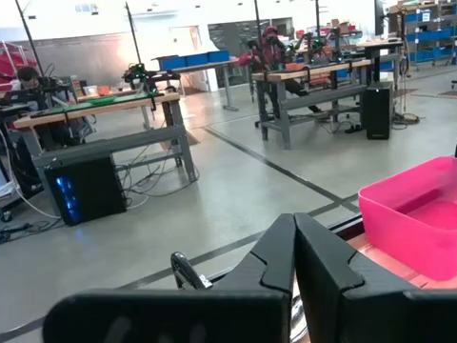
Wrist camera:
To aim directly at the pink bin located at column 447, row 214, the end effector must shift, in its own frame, down.
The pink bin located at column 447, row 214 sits 400 mm from the gripper's fingertips.
